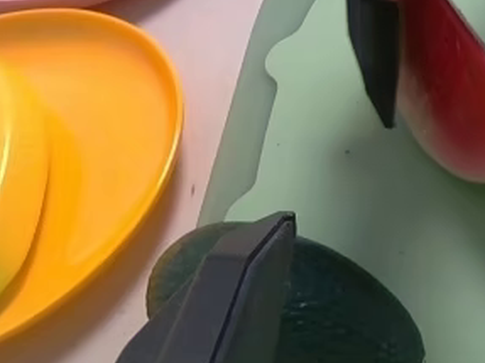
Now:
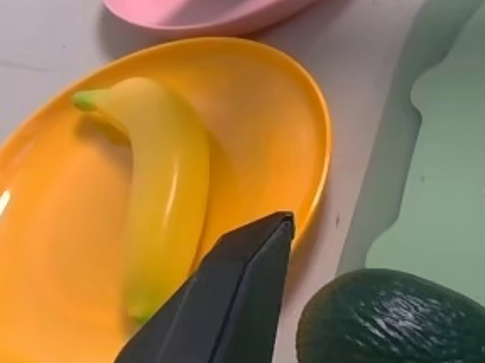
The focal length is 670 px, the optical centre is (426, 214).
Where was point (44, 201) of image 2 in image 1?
out of view
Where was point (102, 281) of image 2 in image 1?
out of view
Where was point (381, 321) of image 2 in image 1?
hidden
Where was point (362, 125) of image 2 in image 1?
[216, 96]
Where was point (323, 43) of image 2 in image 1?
[172, 15]
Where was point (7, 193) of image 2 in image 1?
out of view
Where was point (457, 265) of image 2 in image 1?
[315, 226]
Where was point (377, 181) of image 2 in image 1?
[233, 149]
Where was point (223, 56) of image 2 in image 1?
[62, 28]
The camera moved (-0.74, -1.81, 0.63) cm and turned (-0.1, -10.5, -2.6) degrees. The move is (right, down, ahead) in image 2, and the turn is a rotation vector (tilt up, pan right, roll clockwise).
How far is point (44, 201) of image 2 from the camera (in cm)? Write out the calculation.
In image 1: out of view, so can't triangulate
Depth ≈ 35.5 cm
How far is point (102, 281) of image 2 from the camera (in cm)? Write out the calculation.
In image 1: out of view, so can't triangulate
Depth ≈ 31.7 cm
